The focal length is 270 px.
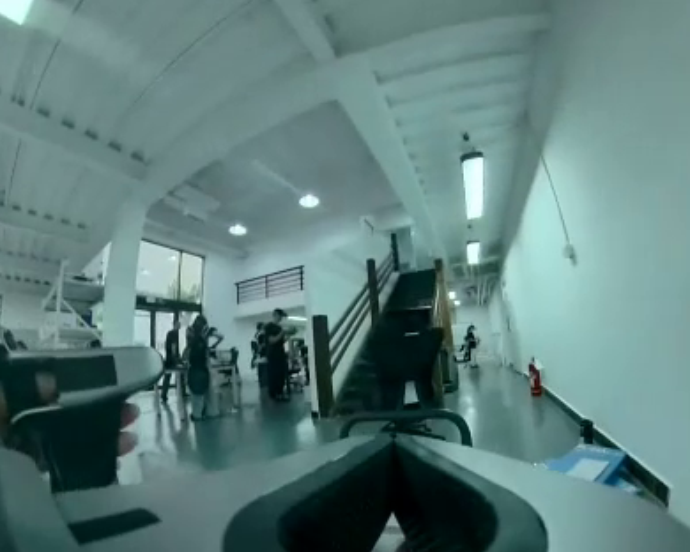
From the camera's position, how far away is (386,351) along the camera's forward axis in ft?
5.183

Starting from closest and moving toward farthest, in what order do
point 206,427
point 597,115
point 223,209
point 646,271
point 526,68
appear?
point 646,271 → point 597,115 → point 526,68 → point 206,427 → point 223,209

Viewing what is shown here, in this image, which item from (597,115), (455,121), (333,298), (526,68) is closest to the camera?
(597,115)

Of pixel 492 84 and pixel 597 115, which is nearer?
pixel 597 115

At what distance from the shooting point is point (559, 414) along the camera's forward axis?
65.01 inches

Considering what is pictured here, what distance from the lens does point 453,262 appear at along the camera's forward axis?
4524 mm

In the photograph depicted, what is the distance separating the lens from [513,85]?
5.004 ft

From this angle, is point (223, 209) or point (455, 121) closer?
point (455, 121)

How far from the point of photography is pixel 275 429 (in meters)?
2.681

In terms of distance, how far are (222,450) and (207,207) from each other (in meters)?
4.449

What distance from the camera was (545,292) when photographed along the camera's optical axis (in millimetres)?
2128

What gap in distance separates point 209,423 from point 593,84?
4.545 metres

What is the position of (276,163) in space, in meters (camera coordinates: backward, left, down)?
(-4.132, 1.086, -1.741)

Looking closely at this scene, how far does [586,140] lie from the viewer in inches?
38.18

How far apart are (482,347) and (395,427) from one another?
3.298 m

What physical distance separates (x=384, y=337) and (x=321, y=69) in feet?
5.271

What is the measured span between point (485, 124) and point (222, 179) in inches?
160.74

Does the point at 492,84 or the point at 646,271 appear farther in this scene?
the point at 492,84

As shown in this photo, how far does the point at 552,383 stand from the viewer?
2031 millimetres

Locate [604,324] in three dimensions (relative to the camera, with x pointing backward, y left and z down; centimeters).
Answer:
(-106.3, -144.7, 24.4)

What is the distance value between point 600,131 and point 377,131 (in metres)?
1.464

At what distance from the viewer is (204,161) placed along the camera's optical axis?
204.5 centimetres

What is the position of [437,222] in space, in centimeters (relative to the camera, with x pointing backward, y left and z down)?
(-360.8, -128.1, -78.3)
